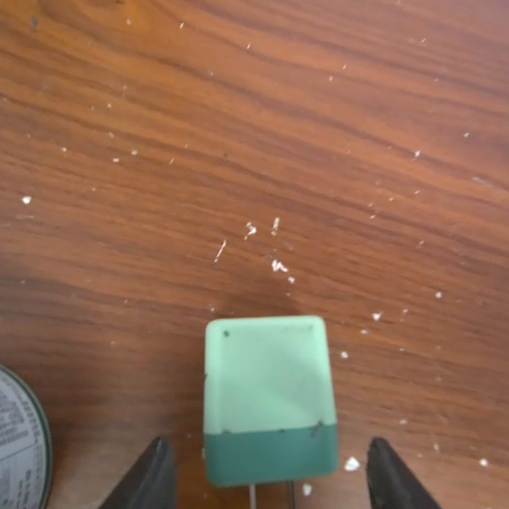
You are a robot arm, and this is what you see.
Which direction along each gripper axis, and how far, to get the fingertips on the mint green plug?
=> right 1 mm; up 3 mm; forward 9 mm
